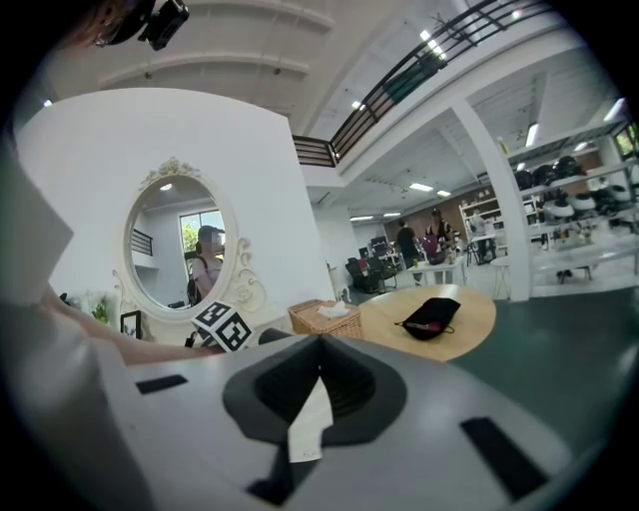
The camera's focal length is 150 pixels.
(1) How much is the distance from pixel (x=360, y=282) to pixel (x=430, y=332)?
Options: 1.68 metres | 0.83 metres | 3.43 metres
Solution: 3.43 metres
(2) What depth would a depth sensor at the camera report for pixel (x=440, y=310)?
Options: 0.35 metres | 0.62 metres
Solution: 0.35 metres
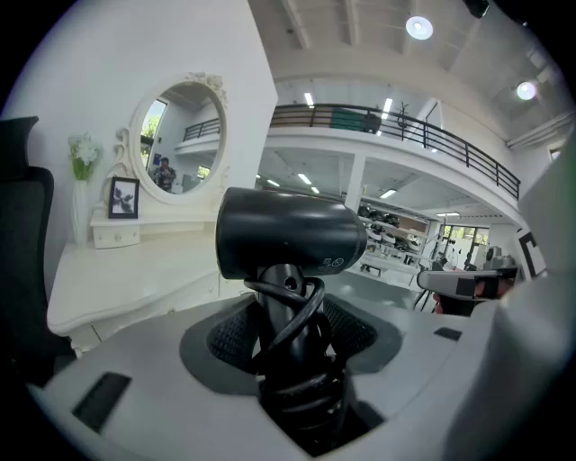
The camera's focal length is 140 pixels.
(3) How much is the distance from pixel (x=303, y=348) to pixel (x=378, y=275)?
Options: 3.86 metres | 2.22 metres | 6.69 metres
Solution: 3.86 metres
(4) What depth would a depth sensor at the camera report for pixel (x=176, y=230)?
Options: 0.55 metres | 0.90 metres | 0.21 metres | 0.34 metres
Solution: 0.55 metres
